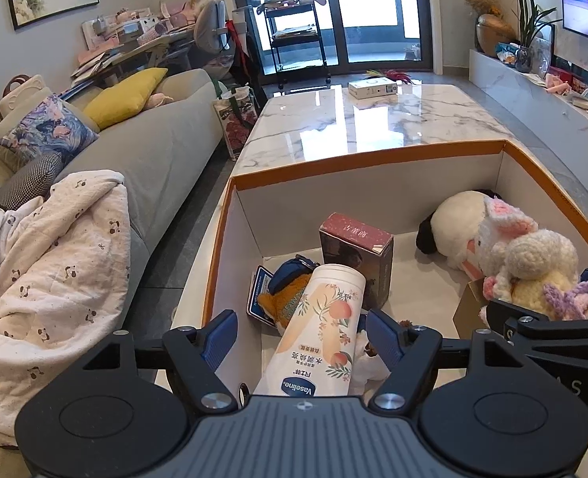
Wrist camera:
Less than 1000 millimetres between the lens and the surface at (340, 90)? Answer in JSON.
=> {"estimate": true}
Along the viewing direction, how far away is the surface at (244, 98) (millimetres)? Answer in JSON.
=> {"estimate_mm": 1255}
Quick one: depth of the surface at (173, 161) (millimetres)? Answer in JSON.
=> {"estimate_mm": 907}
How far into the scene is the surface at (513, 61), counting from the camera (millimetres)? Answer in JSON.
=> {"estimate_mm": 1187}
Could you estimate how far the surface at (74, 190) is from the camera (millimetres)? Answer in JSON.
=> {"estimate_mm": 531}
Find the real distance, not the image one, between the surface at (340, 90) and the surface at (513, 61). I need it in millimetres. Answer in JSON.
=> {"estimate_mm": 1471}
In this picture, how far from the camera is the surface at (484, 233) (millimetres)? Answer in JSON.
=> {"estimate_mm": 170}
what depth is the surface at (416, 187) at
I need it in millimetres. Answer in JSON.
=> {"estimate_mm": 272}
